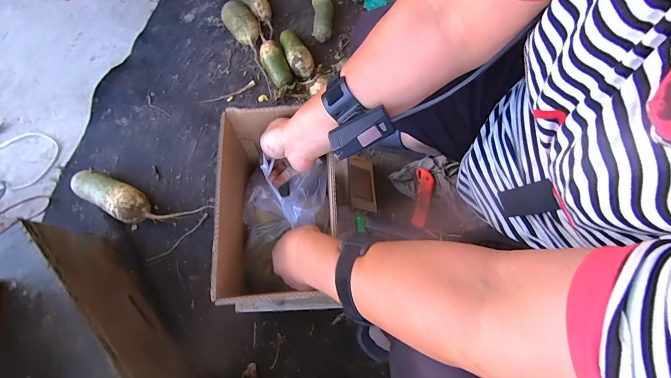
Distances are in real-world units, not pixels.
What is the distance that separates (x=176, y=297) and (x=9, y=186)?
531mm

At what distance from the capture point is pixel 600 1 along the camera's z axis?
19.8 centimetres

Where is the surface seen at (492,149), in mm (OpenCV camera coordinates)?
(197, -50, 396)

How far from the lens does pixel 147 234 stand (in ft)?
2.46

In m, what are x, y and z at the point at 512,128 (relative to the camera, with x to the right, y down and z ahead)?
(0.211, -0.072, 0.377)

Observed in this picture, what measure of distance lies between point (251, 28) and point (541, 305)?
92.0 cm

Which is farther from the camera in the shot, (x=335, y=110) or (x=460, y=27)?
(x=335, y=110)

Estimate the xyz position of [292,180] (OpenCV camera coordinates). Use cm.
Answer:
(-7.0, -1.4, 50.9)

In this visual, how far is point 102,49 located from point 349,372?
109.2 cm

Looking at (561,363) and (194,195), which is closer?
(561,363)

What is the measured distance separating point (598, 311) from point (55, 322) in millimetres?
700

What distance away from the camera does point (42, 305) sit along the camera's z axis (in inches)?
20.31

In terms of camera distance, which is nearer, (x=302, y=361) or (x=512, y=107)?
(x=512, y=107)

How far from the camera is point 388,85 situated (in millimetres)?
336

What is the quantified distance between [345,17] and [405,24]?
2.333 ft

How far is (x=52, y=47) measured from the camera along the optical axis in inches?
35.31

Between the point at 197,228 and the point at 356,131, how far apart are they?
1.874ft

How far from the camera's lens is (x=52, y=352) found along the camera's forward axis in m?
0.50

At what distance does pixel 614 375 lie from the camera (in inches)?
5.71

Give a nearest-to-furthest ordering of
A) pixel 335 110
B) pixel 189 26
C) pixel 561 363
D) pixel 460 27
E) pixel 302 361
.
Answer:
pixel 561 363, pixel 460 27, pixel 335 110, pixel 302 361, pixel 189 26

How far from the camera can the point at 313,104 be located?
388 millimetres

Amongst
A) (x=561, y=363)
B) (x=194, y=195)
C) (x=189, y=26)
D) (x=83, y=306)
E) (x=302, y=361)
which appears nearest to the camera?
(x=561, y=363)

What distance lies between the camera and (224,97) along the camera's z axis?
87.3 cm
